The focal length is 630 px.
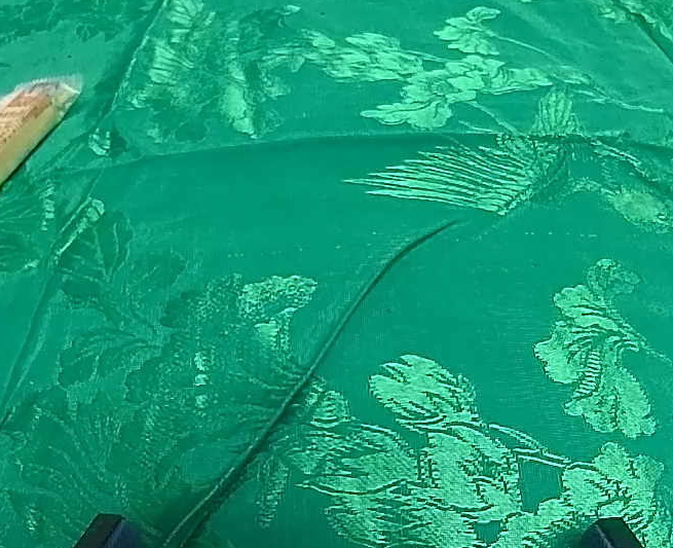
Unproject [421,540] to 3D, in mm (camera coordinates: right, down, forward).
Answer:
(17, 51, 114)

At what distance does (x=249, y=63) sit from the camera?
25.2cm

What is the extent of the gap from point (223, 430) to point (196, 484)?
14 mm

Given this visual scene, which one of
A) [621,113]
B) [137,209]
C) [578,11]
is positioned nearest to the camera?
[137,209]

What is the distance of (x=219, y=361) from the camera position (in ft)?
0.477

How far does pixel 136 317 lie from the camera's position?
15.6cm

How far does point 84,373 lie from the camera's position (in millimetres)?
144

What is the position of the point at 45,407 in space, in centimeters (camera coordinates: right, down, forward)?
(-7.0, 3.0, 13.8)

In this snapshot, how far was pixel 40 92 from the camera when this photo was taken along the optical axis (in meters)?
0.223

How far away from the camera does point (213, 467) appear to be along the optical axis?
0.126m

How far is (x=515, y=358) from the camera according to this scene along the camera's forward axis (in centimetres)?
14.3

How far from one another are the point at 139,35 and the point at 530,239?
217 millimetres

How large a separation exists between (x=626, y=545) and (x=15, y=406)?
13.7 centimetres

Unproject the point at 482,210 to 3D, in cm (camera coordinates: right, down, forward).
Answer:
(4.2, -1.9, 18.1)

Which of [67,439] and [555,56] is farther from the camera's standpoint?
[555,56]

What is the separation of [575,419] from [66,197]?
0.165 metres

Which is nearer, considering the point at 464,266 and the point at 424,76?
the point at 464,266

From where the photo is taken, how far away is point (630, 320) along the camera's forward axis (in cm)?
15.0

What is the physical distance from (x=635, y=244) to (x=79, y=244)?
16.3 cm

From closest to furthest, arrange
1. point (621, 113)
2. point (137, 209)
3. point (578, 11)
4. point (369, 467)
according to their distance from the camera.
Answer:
point (369, 467), point (137, 209), point (621, 113), point (578, 11)

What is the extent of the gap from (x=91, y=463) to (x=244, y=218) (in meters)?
0.082

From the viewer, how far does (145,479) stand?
0.409 ft

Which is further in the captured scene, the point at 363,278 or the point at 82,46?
the point at 82,46
